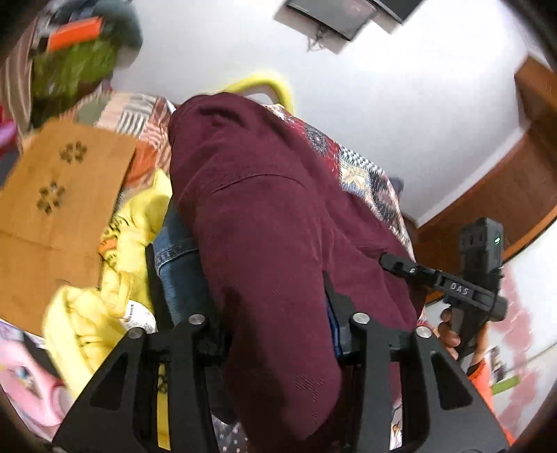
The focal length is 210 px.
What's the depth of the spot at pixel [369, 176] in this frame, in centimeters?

Somewhere near 71.0 centimeters.

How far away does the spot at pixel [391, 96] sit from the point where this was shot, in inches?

Close to 43.0 inches.

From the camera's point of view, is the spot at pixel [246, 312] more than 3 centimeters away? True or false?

true

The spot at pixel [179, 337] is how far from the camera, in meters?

Approximately 0.066 meters.

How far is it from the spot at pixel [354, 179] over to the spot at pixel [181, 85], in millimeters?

Estimated: 1169 millimeters.

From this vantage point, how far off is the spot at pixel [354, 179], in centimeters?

Approximately 66.2 centimeters.

